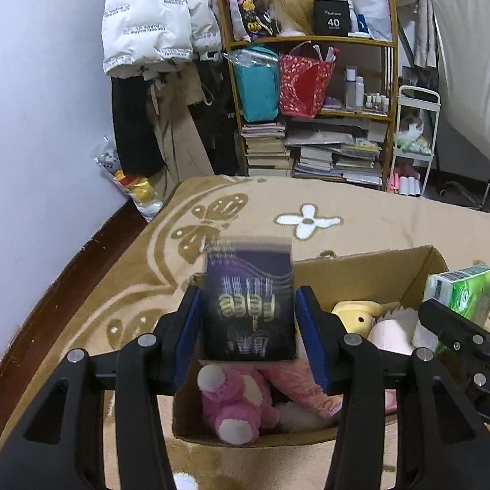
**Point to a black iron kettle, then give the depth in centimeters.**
Not visible

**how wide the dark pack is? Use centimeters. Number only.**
3.9

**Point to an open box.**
(370, 272)

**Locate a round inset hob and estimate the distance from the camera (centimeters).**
Not visible

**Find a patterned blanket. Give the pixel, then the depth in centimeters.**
(334, 207), 44.5 cm

